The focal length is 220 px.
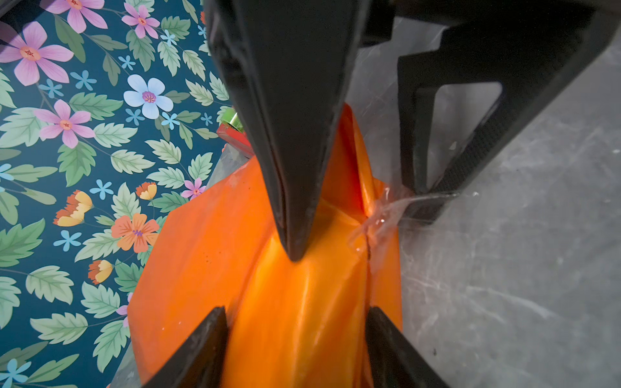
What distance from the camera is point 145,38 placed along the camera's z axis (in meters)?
0.482

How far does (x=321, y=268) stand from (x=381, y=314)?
0.029m

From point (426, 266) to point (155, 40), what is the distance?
655 mm

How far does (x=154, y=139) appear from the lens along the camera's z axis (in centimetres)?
47.6

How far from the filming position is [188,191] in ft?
1.670

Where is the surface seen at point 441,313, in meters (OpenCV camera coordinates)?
(0.071, 0.054, 0.108)

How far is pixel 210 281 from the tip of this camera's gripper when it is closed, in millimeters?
61

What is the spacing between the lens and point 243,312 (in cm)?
8.4

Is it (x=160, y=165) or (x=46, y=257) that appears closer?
(x=46, y=257)

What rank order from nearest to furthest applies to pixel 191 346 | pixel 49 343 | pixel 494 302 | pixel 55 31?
pixel 191 346 → pixel 494 302 → pixel 49 343 → pixel 55 31

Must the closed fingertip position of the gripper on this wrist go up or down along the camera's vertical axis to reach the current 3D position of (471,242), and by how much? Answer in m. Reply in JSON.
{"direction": "up", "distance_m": 0.029}

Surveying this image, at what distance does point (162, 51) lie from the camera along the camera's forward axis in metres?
0.501

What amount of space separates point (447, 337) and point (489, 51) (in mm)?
113

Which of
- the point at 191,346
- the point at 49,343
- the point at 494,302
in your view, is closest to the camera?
the point at 191,346

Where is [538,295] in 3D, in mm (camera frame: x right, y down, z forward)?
(99, 38, 89)

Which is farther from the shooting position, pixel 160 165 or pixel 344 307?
pixel 160 165

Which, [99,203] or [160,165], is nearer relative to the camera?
[99,203]

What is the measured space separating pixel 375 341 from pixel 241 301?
0.054m

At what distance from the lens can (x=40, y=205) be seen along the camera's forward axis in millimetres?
361

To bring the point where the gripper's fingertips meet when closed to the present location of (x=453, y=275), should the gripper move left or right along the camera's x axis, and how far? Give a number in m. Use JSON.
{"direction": "right", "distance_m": 0.080}

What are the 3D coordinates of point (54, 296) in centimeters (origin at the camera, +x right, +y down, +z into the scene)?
(-40.6, 15.5, 36.2)

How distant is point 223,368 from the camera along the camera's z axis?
0.270ft

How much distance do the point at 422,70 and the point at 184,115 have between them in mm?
547

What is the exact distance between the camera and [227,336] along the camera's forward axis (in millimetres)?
87

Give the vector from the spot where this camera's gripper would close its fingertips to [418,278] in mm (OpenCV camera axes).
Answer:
(68, -8, 28)

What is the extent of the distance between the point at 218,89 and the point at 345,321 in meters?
0.633

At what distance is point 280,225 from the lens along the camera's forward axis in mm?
73
